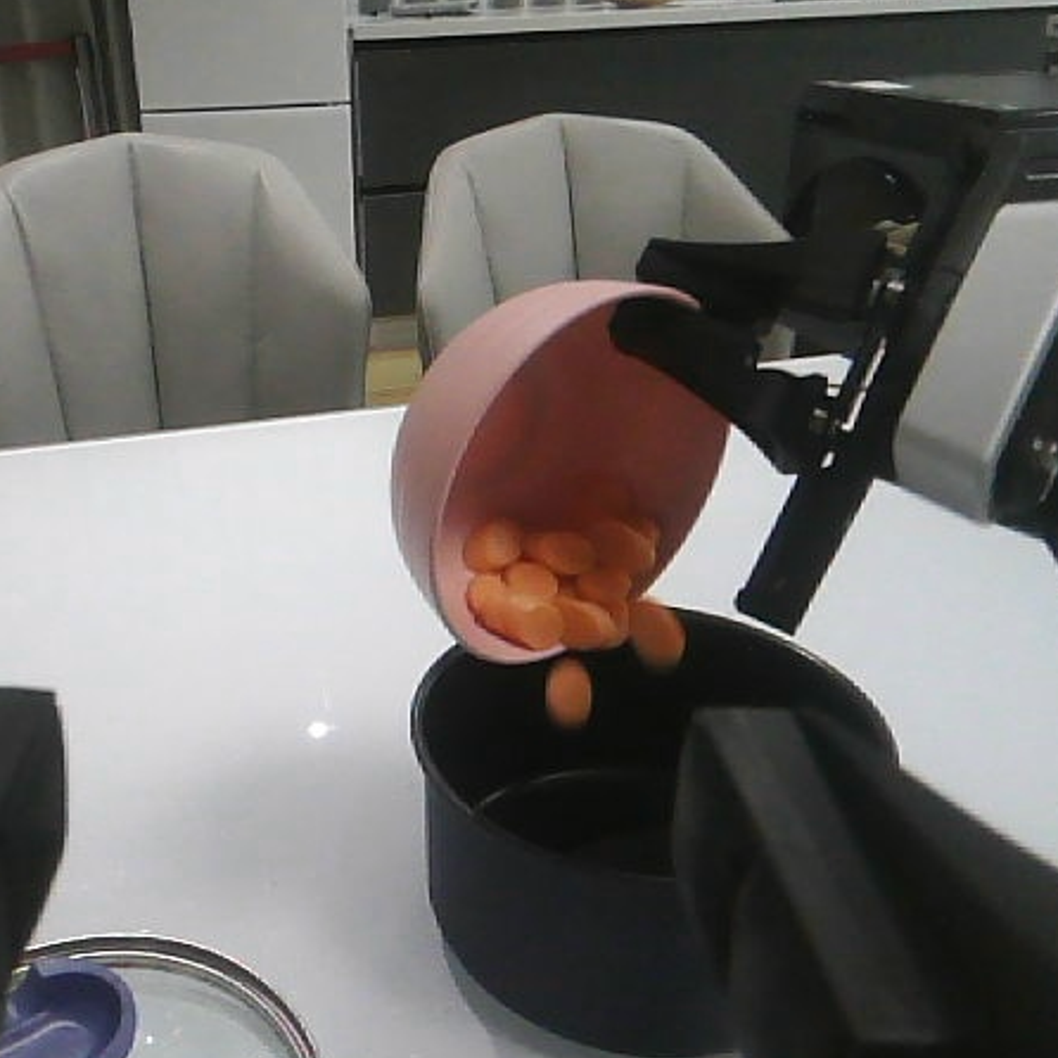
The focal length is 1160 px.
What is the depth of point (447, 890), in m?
0.429
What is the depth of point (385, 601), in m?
0.690
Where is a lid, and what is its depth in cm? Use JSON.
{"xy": [217, 1052], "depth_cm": 40.8}
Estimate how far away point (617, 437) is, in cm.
41.4
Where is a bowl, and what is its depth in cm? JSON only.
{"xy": [558, 909], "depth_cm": 37.3}
